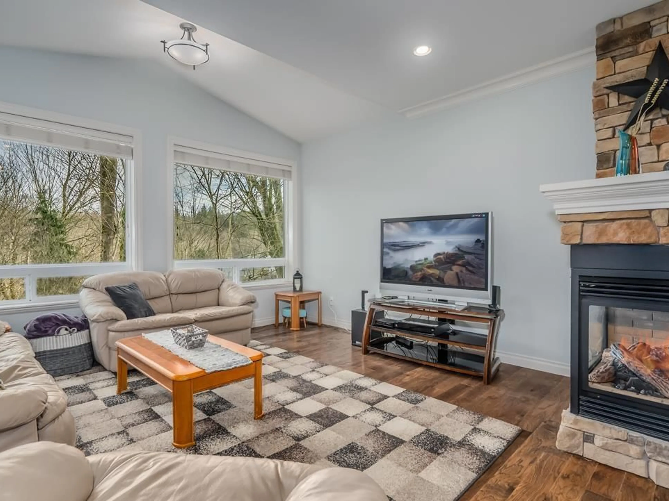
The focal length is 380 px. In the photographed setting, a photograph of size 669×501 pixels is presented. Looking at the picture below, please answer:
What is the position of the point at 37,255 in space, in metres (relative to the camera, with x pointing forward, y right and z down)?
(3.73, -2.94, 0.05)

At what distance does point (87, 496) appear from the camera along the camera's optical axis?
1.02 metres

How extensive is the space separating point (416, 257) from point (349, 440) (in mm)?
2068

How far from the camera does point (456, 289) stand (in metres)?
3.50

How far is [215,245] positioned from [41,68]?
2.52 metres

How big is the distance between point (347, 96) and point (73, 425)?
3.87 meters

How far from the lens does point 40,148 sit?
12.3 feet

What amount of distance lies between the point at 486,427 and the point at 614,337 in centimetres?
91

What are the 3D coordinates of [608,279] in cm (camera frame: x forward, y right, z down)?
(211, 153, 16)

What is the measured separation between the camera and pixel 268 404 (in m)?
2.66

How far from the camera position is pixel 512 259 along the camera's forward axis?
3.54 meters

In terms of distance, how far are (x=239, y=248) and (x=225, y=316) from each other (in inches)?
60.5

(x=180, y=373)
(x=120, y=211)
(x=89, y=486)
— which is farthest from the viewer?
(x=120, y=211)

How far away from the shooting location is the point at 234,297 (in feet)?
14.1

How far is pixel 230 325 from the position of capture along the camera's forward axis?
400 centimetres

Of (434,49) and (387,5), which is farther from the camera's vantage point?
(434,49)

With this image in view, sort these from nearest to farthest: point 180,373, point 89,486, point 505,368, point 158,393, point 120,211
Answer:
1. point 89,486
2. point 180,373
3. point 158,393
4. point 505,368
5. point 120,211

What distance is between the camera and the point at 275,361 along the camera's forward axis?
11.9 feet

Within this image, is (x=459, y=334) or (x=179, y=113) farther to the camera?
(x=179, y=113)

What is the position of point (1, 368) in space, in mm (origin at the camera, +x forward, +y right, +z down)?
(2142, -1891, 673)

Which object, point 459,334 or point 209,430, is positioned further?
point 459,334

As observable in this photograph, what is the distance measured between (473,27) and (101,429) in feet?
11.6

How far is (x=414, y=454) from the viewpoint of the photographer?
205cm
